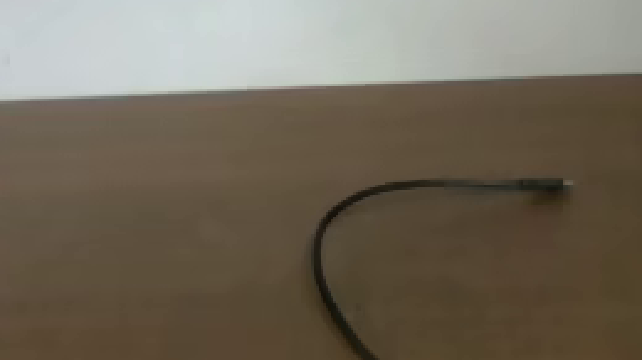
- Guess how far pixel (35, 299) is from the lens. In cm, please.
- 44.3cm
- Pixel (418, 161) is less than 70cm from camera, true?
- yep
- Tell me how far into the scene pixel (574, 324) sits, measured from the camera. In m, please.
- 0.359m
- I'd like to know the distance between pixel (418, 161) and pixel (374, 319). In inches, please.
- 6.1in
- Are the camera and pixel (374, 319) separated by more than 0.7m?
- nope
